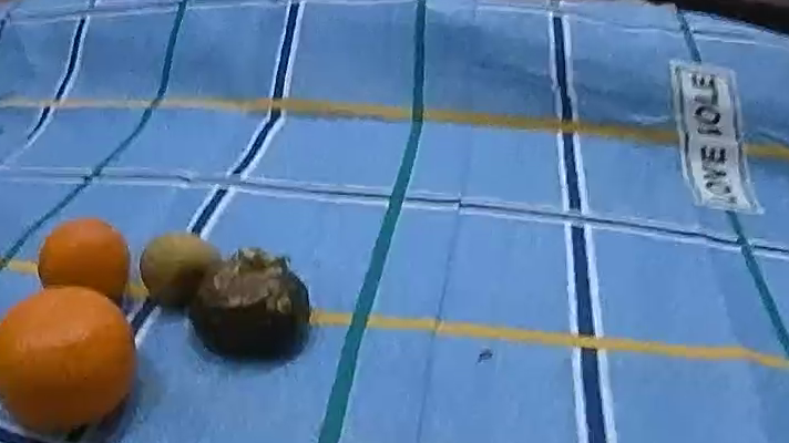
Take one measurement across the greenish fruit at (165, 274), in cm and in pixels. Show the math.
Physical size ≈ 2.8 cm
Endpoints: (148, 299), (194, 234)
Apparent size = √((194 − 148)² + (299 − 234)²) = 80 px
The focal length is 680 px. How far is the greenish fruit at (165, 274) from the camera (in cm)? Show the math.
Distance from the camera = focal length × physical size ÷ apparent size = 680 × 2.8 ÷ 80 = 23.8 cm
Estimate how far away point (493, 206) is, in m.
0.280
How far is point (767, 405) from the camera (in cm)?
18.3
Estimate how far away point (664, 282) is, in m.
0.237
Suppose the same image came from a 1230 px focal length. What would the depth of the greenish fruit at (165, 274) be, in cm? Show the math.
Distance from the camera = focal length × physical size ÷ apparent size = 1230 × 2.8 ÷ 80 = 43.0 cm
